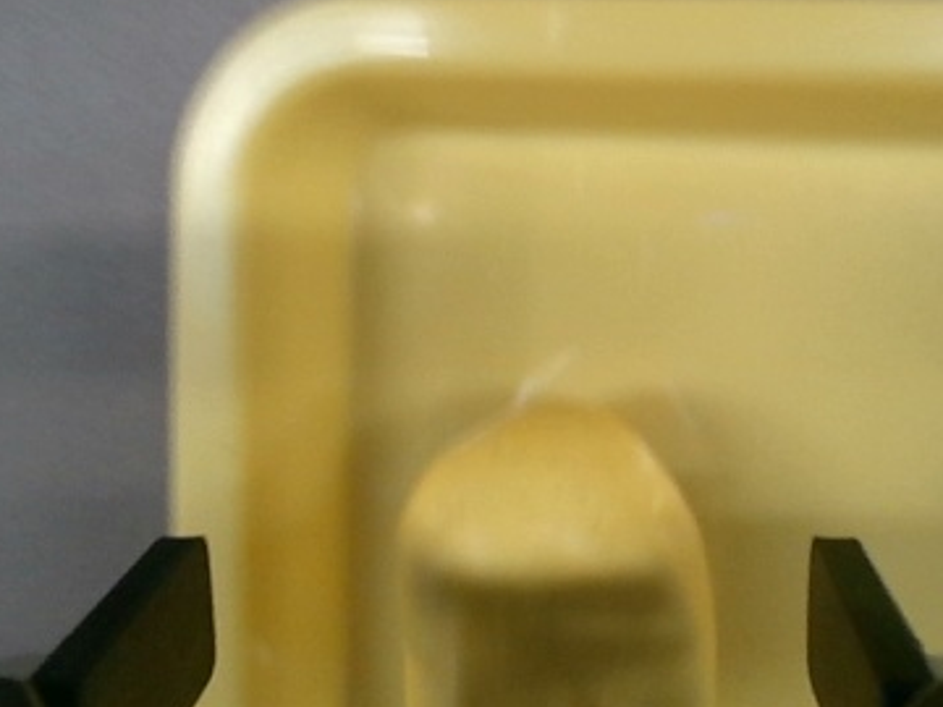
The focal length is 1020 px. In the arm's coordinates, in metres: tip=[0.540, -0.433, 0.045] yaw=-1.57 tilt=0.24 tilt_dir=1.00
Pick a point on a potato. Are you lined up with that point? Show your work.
Potato: pixel (554, 616)
Where the gripper would land: (540, 570)
Gap right in the image ~ 0.001 m
Gap up in the image ~ -0.010 m
Image right, in the arm's axes = (cos(yaw), sin(yaw)) = (cos(-1.57), sin(-1.57)) = (0.001, -1.000)
Image up, in the arm's axes = (-sin(yaw), cos(yaw)) = (1.000, 0.001)
Move = gap right * image right + gap up * image up = 0.001 * (0.001, -1.000) + (-0.010) * (1.000, 0.001) = (-0.010, -0.001) m
New position = tip + move = (0.540, -0.433) + (-0.010, -0.001) = (0.530, -0.434) m
Distance to move = sqrt((-0.010)**2 + (-0.001)**2) = 0.010 m
Lined up (within 0.02 m)? 0.010 < 0.02, so yes
